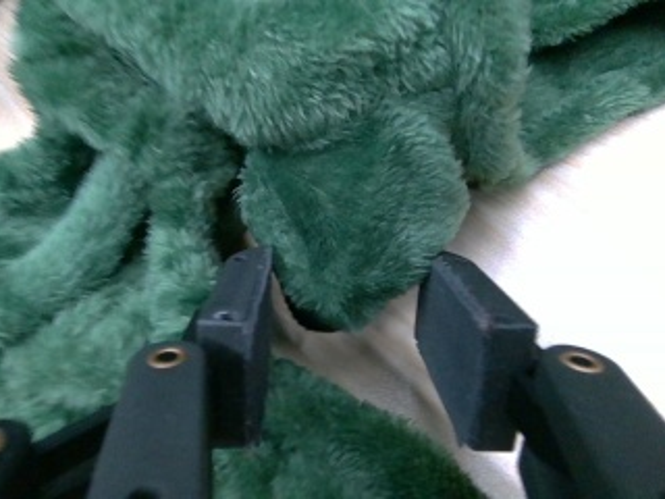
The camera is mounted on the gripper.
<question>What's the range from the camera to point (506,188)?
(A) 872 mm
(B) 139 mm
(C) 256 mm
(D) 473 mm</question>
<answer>B</answer>
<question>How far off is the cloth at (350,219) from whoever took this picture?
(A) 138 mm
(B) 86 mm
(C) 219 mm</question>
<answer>B</answer>
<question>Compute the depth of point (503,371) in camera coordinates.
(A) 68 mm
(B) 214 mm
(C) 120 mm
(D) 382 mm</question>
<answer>A</answer>
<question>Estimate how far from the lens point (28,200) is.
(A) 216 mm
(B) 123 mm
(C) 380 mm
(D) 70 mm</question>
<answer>B</answer>
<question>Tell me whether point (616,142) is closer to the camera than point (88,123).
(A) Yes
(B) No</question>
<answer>B</answer>
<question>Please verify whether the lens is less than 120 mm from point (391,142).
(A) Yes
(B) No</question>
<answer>A</answer>
